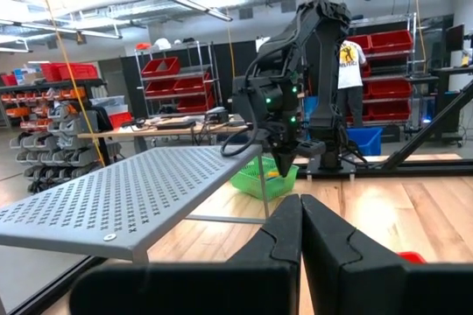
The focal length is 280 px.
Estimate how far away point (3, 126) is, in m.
4.03
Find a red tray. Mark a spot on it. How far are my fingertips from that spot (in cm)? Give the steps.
Where the fingertips would meet: pixel (301, 209), depth ≈ 11.0 cm
Red tray: pixel (396, 88), depth ≈ 349.7 cm
Forward = object depth − fingertip depth = 349.7 − 11.0 = 338.7 cm
Right of the fingertips ≈ 149.6 cm
Down from the fingertips ≈ -90.1 cm
Total distance = √(forward² + right² + down²) = √(338.7² + 149.6² + (-90.1)²) = 381.1 cm
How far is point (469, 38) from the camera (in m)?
3.32
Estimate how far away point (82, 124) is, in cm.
251.6
